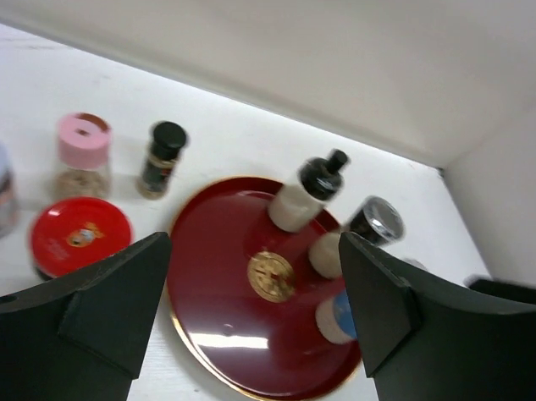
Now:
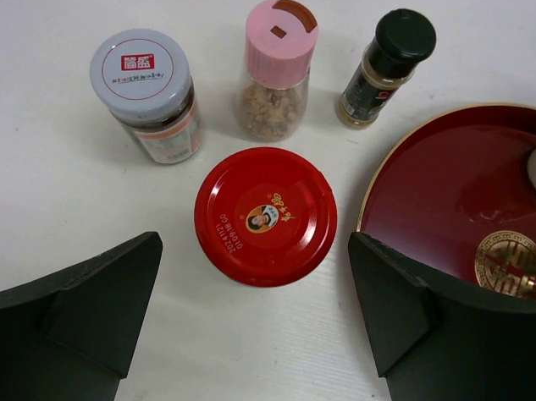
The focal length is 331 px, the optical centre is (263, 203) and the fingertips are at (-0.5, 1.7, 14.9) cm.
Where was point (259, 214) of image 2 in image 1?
[79, 235]
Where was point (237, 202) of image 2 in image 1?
[61, 229]
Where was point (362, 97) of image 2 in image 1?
[152, 175]
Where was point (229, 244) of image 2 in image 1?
[57, 255]
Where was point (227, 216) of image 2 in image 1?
[53, 238]
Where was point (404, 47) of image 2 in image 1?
[169, 141]
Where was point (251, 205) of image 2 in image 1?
[72, 230]
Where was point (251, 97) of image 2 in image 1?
[64, 181]
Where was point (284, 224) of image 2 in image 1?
[97, 239]
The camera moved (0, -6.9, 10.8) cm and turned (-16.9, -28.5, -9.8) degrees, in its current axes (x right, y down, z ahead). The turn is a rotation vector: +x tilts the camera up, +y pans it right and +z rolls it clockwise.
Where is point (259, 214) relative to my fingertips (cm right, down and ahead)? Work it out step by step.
Same point in image 1: (79, 235)
Lens distortion: small
Without the rotation = (79, 235) rotated by (16.9, 28.5, 9.8) degrees = (264, 122)
Parallax in y = 122 - 214 = -92 px
Pixels from centre = 122 - 203 = -81 px
Depth = (focal length × move down - pixels from centre × move ahead) / parallax = (331 × (-6.9) - (-81) × 10.8) / (-92) = (-2283.9 - (-874.8)) / (-92) = -1409.1 / (-92) = 15.3 cm
Right of the camera = (x - centre x) × depth / focal length = (259 - 263) × 15.3 / 331 = -0.2 cm
Down from the camera = (y - centre y) × depth / focal length = (214 - 203) × 15.3 / 331 = 0.5 cm
Offset = (right, down, depth) - fingertips = (-0.2, 0.5, 15.3) - (-0.5, 1.7, 14.9) = (0.3, -1.2, 0.4) cm
Between the fingers? maybe
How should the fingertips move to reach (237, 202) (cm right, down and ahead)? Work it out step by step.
Same point in image 1: (61, 229)
Lens distortion: small
Without the rotation = (61, 229) rotated by (16.9, 28.5, 9.8) degrees = (250, 114)
Parallax in y = 114 - 202 = -88 px
Pixels from centre = 114 - 203 = -89 px
Depth = (focal length × move down - pixels from centre × move ahead) / parallax = (331 × (-6.9) - (-89) × 10.8) / (-88) = (-2283.9 - (-961.2)) / (-88) = -1322.7 / (-88) = 15.0 cm
Right of the camera = (x - centre x) × depth / focal length = (237 - 263) × 15.0 / 331 = -1.2 cm
Down from the camera = (y - centre y) × depth / focal length = (202 - 203) × 15.0 / 331 = 0.0 cm
Offset = (right, down, depth) - fingertips = (-1.2, 0.0, 15.0) - (-0.5, 1.7, 14.9) = (-0.7, -1.7, 0.1) cm
Between the fingers? maybe
